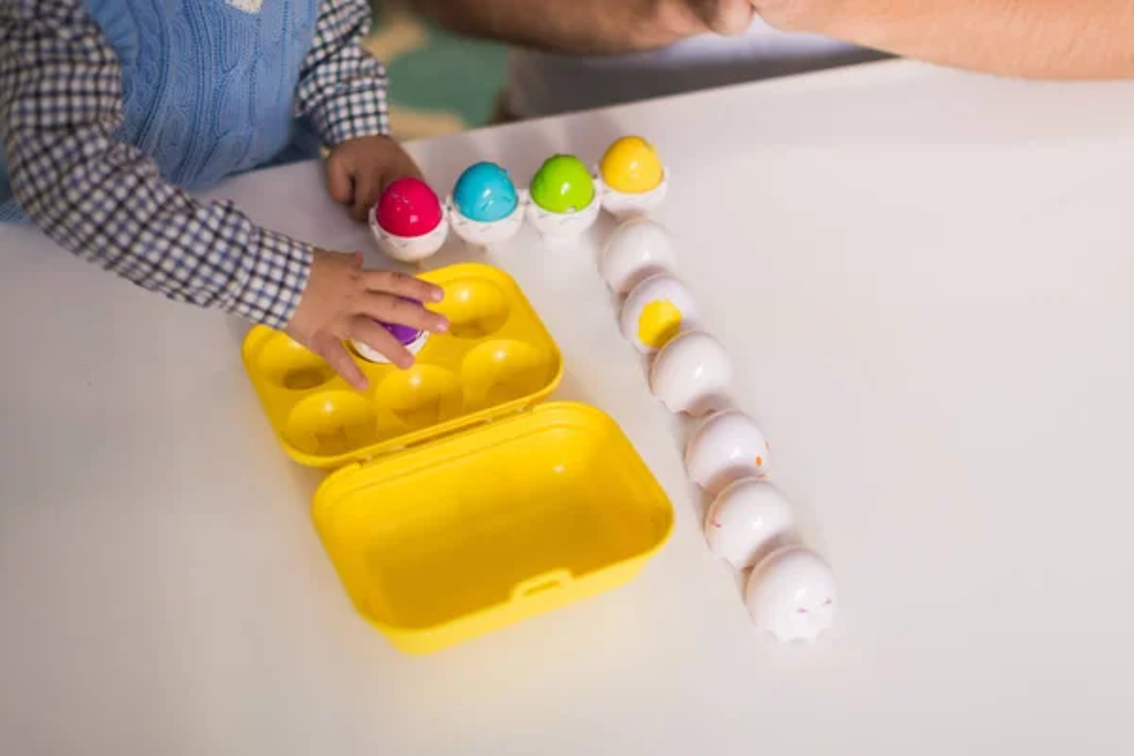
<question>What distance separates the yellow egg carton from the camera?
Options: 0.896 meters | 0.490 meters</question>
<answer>0.896 meters</answer>
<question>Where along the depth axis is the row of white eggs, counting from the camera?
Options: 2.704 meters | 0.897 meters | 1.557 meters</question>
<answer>0.897 meters</answer>
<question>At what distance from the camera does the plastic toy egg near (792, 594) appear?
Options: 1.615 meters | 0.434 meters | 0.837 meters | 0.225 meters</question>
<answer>0.837 meters</answer>
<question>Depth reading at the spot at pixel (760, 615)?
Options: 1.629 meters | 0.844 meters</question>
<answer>0.844 meters</answer>
